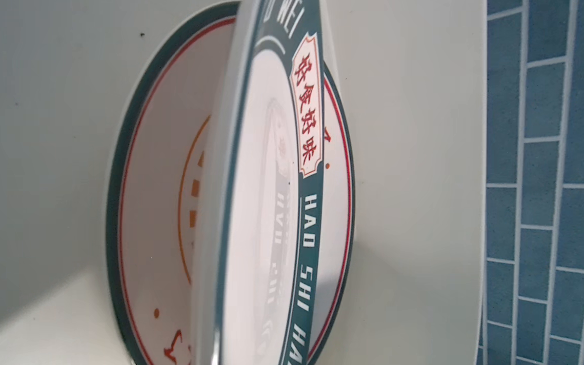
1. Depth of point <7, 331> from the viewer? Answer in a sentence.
The distance between the lens and point <7, 331> is 3.3 in.
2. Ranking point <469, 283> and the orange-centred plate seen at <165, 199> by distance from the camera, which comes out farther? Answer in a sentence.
Ranking point <469, 283> and the orange-centred plate seen at <165, 199> by depth, the farther comes out as point <469, 283>.
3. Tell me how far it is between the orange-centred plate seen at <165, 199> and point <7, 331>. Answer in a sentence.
The straight-line distance between the orange-centred plate seen at <165, 199> and point <7, 331> is 2.6 in.
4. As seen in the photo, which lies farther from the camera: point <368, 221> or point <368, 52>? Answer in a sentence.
In this photo, of point <368, 221> and point <368, 52>, the more distant one is point <368, 221>.
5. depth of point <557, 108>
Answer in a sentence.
Point <557, 108> lies at roughly 20.6 in from the camera.
